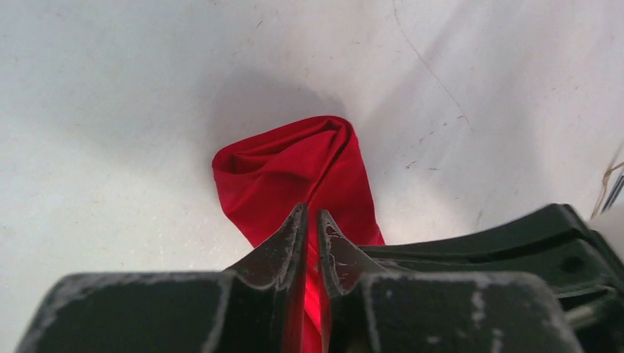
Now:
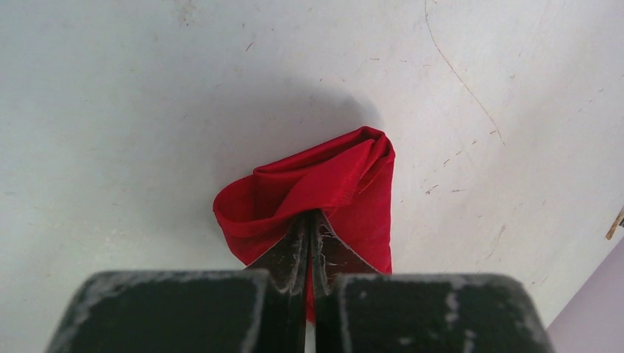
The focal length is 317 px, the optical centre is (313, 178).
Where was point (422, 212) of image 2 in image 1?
[404, 186]
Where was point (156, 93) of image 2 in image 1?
[188, 55]
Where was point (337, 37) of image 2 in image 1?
[325, 22]
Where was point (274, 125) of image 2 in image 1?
[276, 90]
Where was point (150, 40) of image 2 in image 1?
[187, 13]
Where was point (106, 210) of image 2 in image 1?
[144, 150]
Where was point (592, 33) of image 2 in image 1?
[536, 37]
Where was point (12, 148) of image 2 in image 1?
[82, 88]
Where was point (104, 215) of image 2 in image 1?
[142, 154]
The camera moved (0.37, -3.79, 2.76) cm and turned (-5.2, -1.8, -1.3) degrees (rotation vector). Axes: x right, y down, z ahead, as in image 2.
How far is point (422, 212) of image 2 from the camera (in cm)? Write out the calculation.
In image 1: (404, 186)
Lens distortion: small
Corrected for the turn = (404, 186) rotated by (5.2, 1.8, 1.3) degrees = (415, 159)
Shift in y = 159 - 212 = -53 px
Pixels from centre = 159 - 178 = -19 px
Depth = (focal length · move down - pixels from centre · move ahead) / shift = (317 · (-3.79) - (-19) · 2.76) / (-53) = (-1201.43 - (-52.44)) / (-53) = -1148.99 / (-53) = 21.7 cm
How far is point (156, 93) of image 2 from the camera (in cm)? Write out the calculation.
In image 1: (188, 55)
Lens distortion: small
Corrected for the turn = (188, 55) rotated by (5.2, 1.8, 1.3) degrees = (198, 19)
Shift in y = 19 - 93 = -74 px
Pixels from centre = 19 - 178 = -159 px
Depth = (focal length · move down - pixels from centre · move ahead) / shift = (317 · (-3.79) - (-159) · 2.76) / (-74) = (-1201.43 - (-438.84)) / (-74) = -762.59 / (-74) = 10.3 cm
